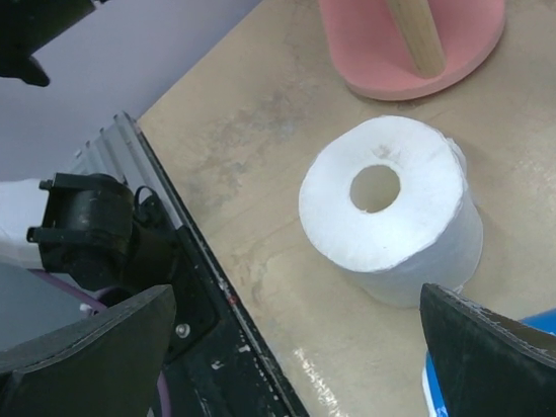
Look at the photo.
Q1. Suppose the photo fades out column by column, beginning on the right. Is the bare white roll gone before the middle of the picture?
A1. yes

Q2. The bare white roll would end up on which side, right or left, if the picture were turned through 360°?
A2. right

